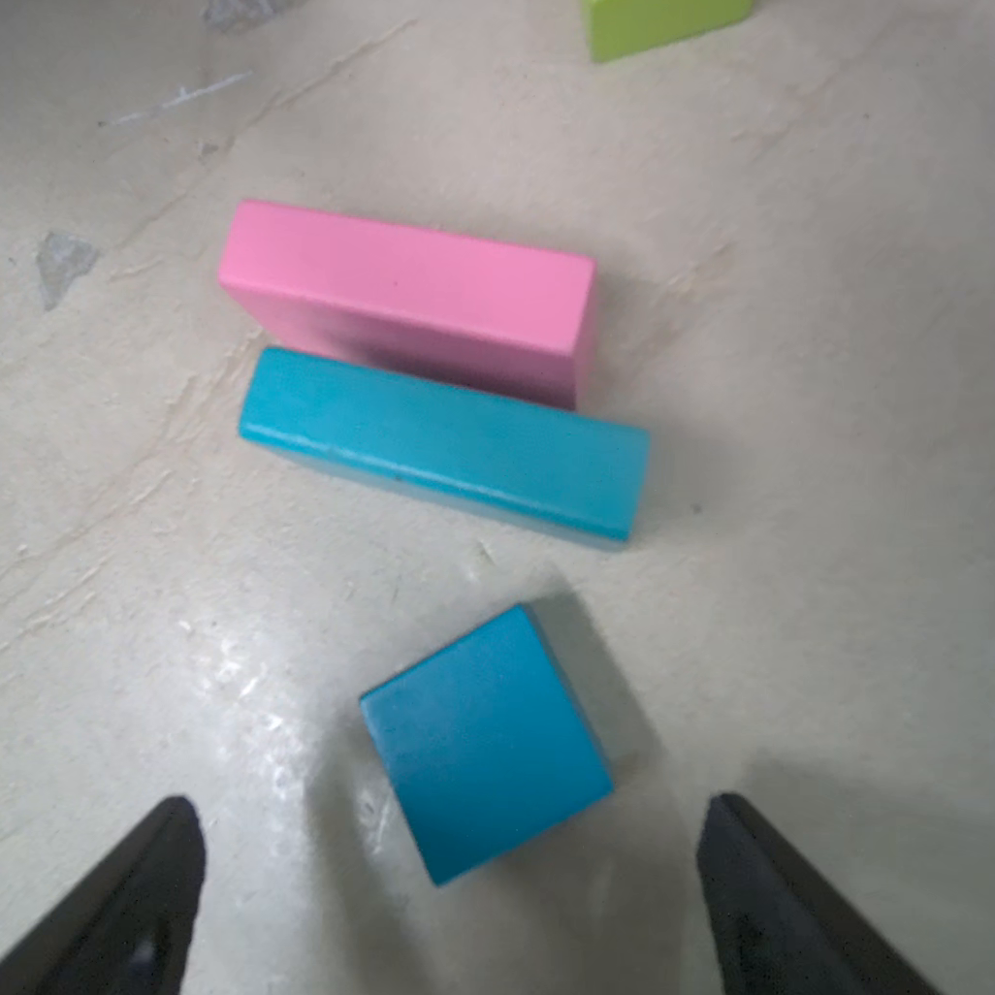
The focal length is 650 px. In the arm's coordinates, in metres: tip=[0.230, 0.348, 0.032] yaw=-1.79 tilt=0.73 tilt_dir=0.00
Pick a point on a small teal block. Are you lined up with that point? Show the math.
Small teal block: at (484, 741)
Where the gripper would land if lowered straight down: (457, 840)
Offset right in the picture ≈ 0.004 m
Offset up in the picture ≈ 0.013 m
Picture right, in the arm's axes = (cos(yaw), sin(yaw)) = (cos(-1.79), sin(-1.79)) = (-0.217, -0.976)
Picture up, in the arm's axes = (-sin(yaw), cos(yaw)) = (0.976, -0.217)
Move = offset right × picture right + offset up × picture up = 0.004 × (-0.217, -0.976) + 0.013 × (0.976, -0.217) = (0.012, -0.007) m
Target = tip + move = (0.230, 0.348) + (0.012, -0.007) = (0.242, 0.341) m
Distance to move = √(0.012² + (-0.007)²) = 0.014 m
Lined up (within 0.02 m)? 0.014 < 0.02, so yes
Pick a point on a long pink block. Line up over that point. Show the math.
Long pink block: at (452, 309)
Where the gripper would land if lowered straight down: (457, 840)
Offset right in the picture ≈ 0.001 m
Offset up in the picture ≈ 0.073 m
Picture right, in the arm's axes = (cos(yaw), sin(yaw)) = (cos(-1.79), sin(-1.79)) = (-0.217, -0.976)
Picture up, in the arm's axes = (-sin(yaw), cos(yaw)) = (0.976, -0.217)
Move = offset right × picture right + offset up × picture up = 0.001 × (-0.217, -0.976) + 0.073 × (0.976, -0.217) = (0.071, -0.017) m
Target = tip + move = (0.230, 0.348) + (0.071, -0.017) = (0.301, 0.331) m
Distance to move = √(0.071² + (-0.017)²) = 0.073 m
Already lined up (within 0.02 m)? 0.073 ≥ 0.02, so no
